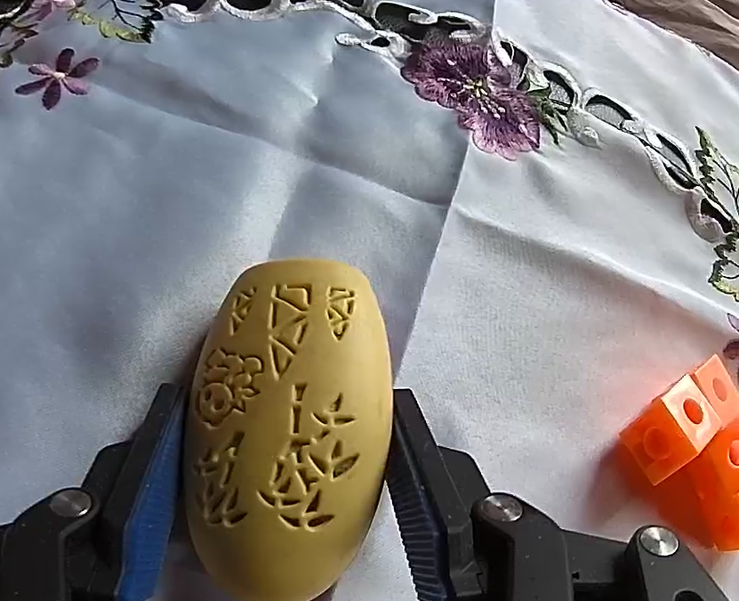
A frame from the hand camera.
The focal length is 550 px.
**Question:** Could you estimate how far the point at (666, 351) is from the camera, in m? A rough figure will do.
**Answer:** The camera is 0.16 m from the point at (666, 351).

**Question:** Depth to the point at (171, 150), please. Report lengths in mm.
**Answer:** 149 mm or so.

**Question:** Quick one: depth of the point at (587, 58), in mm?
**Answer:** It's roughly 229 mm from the lens.

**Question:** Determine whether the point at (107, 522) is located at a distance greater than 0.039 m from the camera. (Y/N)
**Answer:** Y

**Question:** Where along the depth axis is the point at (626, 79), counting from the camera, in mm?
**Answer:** I'd say 230 mm.

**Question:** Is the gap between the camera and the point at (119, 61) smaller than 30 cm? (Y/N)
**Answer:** Y

